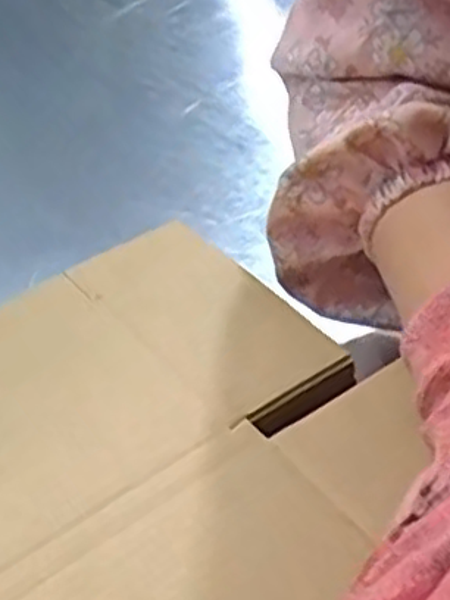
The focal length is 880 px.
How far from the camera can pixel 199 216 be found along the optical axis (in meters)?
0.553

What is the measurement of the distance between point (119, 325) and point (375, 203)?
0.341 feet

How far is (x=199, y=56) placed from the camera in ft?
2.297

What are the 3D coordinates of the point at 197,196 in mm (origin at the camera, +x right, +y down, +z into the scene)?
(-18, -67, 570)

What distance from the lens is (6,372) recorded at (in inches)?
12.46

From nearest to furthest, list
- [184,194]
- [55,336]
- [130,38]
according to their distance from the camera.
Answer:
[55,336] → [184,194] → [130,38]

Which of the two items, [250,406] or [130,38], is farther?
[130,38]

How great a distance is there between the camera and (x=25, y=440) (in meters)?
0.294

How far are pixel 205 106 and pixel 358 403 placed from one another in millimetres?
399

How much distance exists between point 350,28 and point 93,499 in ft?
0.621

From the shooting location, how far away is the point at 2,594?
0.245m

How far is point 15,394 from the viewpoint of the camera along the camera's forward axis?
0.309 metres

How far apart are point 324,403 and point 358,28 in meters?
0.135

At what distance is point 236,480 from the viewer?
0.901 feet

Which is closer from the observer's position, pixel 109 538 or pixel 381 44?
pixel 109 538

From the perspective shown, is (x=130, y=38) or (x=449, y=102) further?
(x=130, y=38)

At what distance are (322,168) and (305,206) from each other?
0.016 metres

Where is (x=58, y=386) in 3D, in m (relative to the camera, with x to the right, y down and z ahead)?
(-0.060, 0.031, 0.312)

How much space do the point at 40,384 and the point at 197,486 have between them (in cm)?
7.6

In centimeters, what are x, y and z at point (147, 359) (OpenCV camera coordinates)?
(-2.8, 2.2, 31.6)

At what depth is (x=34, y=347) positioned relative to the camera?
325mm

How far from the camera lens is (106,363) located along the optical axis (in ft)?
1.039

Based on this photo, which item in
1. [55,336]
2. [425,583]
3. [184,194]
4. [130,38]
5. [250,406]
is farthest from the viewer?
[130,38]
